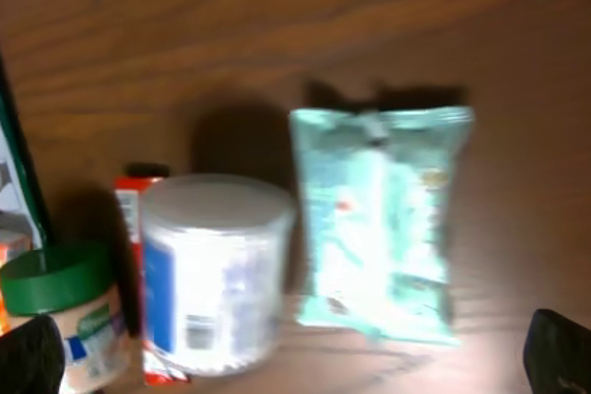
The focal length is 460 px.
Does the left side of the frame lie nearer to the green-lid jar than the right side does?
yes
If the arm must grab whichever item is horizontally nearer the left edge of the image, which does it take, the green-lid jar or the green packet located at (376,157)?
the green-lid jar
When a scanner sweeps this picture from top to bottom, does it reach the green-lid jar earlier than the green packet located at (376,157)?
no
